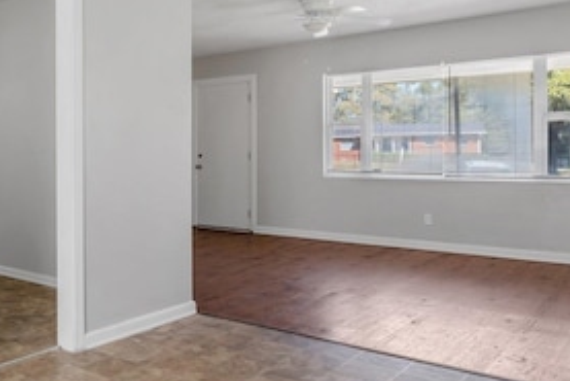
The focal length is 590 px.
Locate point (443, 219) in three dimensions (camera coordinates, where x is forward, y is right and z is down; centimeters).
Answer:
(695, 161, 29)

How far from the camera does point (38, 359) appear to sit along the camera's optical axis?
297cm

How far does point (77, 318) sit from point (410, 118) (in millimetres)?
4947

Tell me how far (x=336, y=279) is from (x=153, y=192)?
7.33 feet

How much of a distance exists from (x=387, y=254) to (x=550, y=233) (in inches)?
58.4

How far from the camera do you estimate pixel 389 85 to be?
23.6 ft

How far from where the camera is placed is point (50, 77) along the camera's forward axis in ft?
14.5

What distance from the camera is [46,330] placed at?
3.45 meters

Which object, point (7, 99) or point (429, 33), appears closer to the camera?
point (7, 99)

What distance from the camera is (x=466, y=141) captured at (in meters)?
6.82

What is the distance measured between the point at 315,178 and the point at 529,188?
227 cm

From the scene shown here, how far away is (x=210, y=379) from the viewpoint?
289 centimetres

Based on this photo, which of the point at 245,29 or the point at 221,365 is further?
the point at 245,29

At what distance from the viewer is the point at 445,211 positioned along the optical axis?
694 cm

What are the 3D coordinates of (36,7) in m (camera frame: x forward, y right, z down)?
(4.44, -2.04, -1.51)

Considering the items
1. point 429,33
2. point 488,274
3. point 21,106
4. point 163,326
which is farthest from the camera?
point 429,33

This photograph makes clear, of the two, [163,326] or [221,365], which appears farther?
[163,326]

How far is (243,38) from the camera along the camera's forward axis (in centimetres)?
711

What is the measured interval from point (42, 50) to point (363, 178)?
4161mm

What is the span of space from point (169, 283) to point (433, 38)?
4442mm

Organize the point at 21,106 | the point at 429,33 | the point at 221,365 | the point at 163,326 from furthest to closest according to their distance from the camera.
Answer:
the point at 429,33, the point at 21,106, the point at 163,326, the point at 221,365

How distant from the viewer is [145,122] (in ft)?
11.6

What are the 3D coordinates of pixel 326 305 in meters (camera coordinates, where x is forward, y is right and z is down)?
(4.43, 0.25, 0.81)
